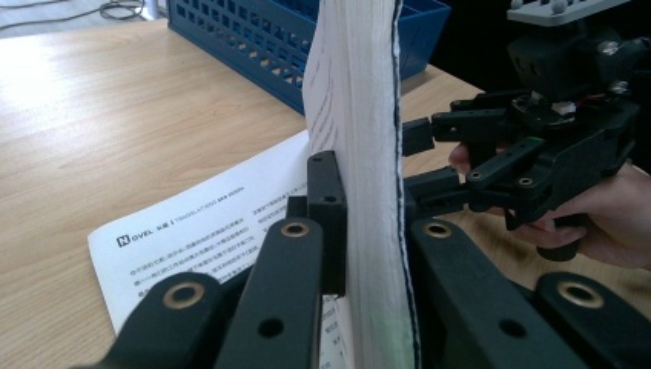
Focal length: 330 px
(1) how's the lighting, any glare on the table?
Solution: Yes, there's a bright washed-out patch on the left side of the tabletop.
(2) What's the distance from my viewpoint to the spot at pixel (x=521, y=97)?
Solution: By my estimate, the spot at pixel (x=521, y=97) is 20.4 centimeters from the camera.
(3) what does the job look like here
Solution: gripping and handling a thick stack of pages
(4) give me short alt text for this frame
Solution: Black gripper holding upright pages over a wooden table
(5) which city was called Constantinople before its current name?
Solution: Istanbul
(6) Find how much deeper the white printed sheet located at (x=200, y=223) is than the white page block located at (x=356, y=93) in this image.
Solution: From the viewpoint, the white printed sheet located at (x=200, y=223) is farther than the white page block located at (x=356, y=93) by approximately 14.5 centimeters.
(7) How far from the camera would you say the spot at pixel (x=46, y=77) is?
Solution: The distance between the lens and the spot at pixel (x=46, y=77) is 30.1 centimeters.
